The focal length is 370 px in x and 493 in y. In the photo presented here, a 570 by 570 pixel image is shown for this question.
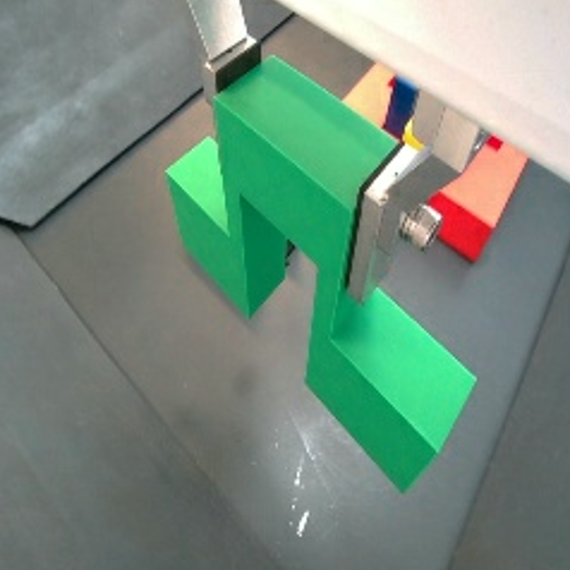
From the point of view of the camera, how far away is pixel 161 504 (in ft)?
0.985

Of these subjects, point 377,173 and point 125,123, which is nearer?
point 377,173

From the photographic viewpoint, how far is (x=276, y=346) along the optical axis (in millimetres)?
417

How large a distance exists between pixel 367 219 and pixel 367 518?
0.983 feet

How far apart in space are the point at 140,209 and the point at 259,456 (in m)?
0.294

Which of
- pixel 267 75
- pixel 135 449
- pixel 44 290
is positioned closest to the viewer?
pixel 267 75

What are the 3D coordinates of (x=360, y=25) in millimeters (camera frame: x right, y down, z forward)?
(16, -40, 78)

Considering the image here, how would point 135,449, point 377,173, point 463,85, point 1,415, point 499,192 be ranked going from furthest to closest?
point 499,192, point 135,449, point 1,415, point 377,173, point 463,85

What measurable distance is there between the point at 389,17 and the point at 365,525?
0.343 metres

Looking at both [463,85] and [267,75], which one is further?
[267,75]

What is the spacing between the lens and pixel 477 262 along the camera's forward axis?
1.558ft

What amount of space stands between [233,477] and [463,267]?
335mm

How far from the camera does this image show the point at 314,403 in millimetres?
390

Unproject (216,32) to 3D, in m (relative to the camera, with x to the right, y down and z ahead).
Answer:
(-0.024, -0.067, 0.131)

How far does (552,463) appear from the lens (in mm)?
327

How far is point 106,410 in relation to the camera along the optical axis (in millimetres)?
340

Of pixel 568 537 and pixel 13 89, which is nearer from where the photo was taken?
pixel 568 537

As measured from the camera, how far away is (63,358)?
1.167 ft

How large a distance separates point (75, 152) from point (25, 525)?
386 mm

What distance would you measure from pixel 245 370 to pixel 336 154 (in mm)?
308

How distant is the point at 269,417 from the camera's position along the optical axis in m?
0.382

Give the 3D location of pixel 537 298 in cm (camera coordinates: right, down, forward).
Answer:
(30.7, 1.2, 45.5)

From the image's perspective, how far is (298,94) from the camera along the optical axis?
0.132m
